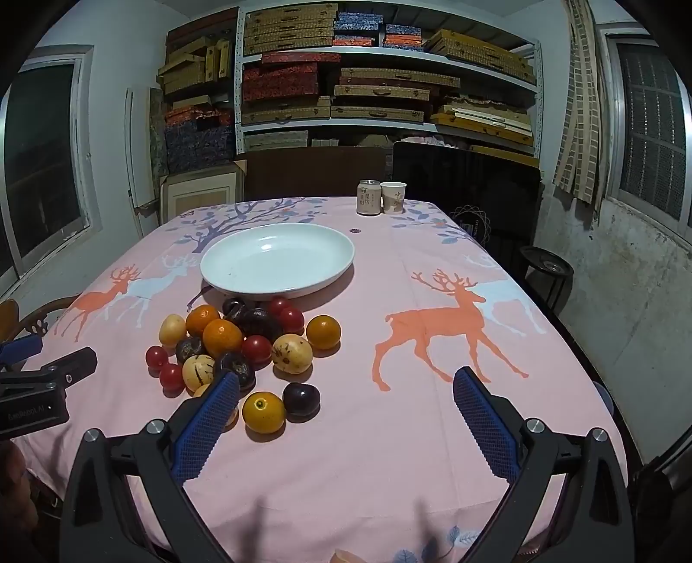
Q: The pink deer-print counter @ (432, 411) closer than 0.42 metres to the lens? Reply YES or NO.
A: YES
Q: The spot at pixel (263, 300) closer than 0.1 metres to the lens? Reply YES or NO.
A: NO
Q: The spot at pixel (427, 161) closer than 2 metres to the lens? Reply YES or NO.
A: YES
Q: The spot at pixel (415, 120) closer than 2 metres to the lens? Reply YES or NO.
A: YES
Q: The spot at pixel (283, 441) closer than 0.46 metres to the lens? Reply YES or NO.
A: YES
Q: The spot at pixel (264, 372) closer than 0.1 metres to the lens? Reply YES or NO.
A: NO
